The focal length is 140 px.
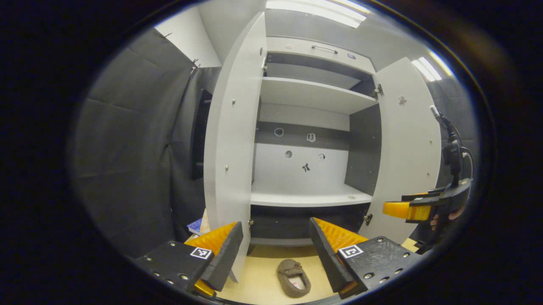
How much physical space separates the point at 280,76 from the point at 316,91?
31.1 centimetres

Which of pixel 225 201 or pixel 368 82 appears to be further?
pixel 368 82

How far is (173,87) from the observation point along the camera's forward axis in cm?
82.3

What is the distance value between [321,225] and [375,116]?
23.23 inches

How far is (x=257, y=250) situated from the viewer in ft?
1.446

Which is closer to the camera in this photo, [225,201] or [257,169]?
[225,201]

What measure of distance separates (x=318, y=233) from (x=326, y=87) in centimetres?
53.1

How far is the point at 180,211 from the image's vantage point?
3.098 ft

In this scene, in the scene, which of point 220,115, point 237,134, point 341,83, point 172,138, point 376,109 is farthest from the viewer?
point 172,138

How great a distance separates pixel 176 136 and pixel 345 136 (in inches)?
49.83

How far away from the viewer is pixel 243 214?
285mm

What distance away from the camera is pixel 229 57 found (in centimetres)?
12.3

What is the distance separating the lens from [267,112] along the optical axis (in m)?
0.670

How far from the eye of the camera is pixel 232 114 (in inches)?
6.55

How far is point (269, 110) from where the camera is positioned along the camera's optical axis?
0.670 meters

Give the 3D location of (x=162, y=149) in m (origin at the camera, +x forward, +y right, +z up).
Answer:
(0.849, -0.907, 0.039)

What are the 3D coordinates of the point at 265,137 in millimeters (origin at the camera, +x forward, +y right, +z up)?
(673, -31, 94)
